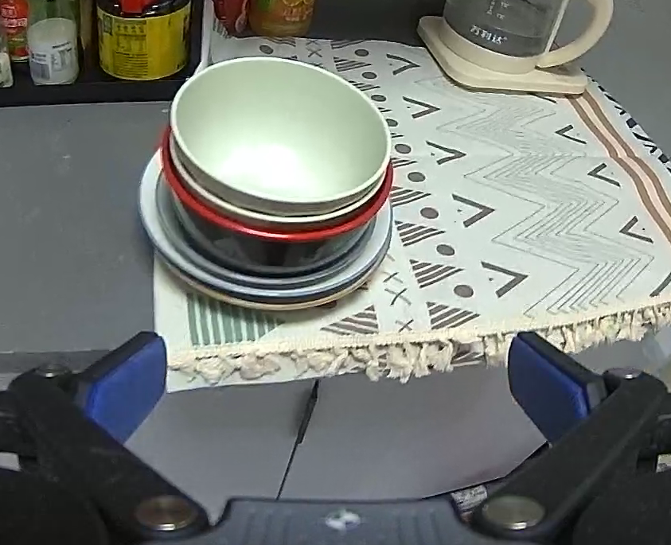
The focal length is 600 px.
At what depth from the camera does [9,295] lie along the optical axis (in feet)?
1.36

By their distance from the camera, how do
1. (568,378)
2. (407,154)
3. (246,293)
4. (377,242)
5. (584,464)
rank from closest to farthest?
(584,464)
(568,378)
(246,293)
(377,242)
(407,154)

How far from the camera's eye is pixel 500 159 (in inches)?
24.24

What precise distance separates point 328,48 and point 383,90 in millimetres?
99

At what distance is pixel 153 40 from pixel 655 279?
56.4cm

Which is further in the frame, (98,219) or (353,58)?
(353,58)

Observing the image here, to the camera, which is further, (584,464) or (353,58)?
(353,58)

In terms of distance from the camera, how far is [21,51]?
1.781ft

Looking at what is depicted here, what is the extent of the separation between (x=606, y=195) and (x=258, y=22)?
0.47m

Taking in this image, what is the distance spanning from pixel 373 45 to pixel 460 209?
0.29 m

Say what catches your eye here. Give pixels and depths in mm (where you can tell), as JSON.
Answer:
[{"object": "pale green bowl", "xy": [278, 137], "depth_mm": 452}, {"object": "red-rimmed black bowl", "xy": [267, 245], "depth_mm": 379}, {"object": "patterned cloth", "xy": [545, 192], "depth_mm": 596}, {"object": "glass kettle", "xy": [504, 1]}]

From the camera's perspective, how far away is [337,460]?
725 millimetres

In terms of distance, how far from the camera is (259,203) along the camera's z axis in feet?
1.16

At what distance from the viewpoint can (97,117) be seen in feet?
1.82

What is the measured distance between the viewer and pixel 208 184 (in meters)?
0.36

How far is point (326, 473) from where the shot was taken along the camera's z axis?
0.76 meters

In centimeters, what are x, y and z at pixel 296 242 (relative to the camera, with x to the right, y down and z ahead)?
(-2.5, -1.9, 38.3)

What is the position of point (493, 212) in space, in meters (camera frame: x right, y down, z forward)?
(0.154, -0.056, 0.563)
